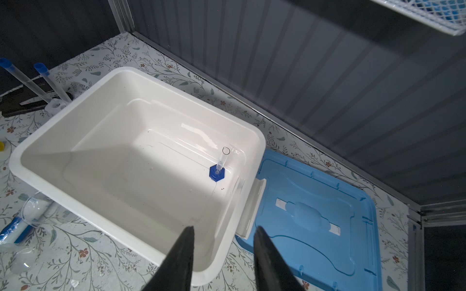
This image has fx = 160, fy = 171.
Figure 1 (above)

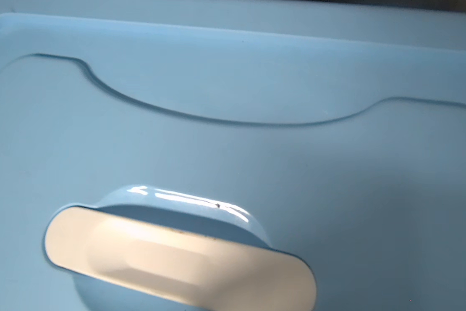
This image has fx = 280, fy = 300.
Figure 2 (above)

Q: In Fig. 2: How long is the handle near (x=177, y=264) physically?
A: close to 4.5 inches
